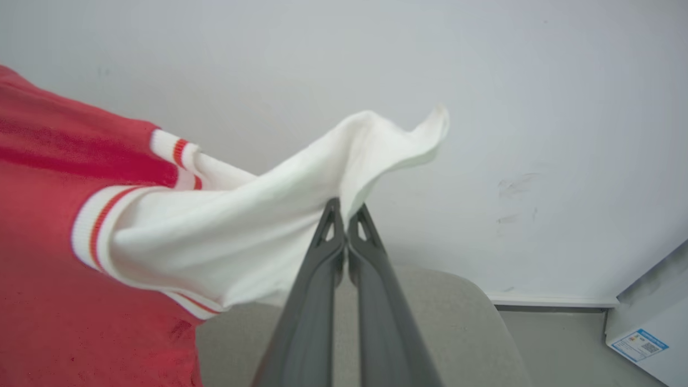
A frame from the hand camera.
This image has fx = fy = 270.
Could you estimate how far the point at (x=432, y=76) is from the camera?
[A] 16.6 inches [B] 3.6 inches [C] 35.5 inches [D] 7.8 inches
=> A
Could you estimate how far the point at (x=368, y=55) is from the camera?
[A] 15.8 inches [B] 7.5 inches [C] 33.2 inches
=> A
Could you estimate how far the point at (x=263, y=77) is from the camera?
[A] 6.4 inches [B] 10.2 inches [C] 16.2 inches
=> C
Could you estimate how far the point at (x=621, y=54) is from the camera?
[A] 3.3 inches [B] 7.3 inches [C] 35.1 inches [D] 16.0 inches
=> D
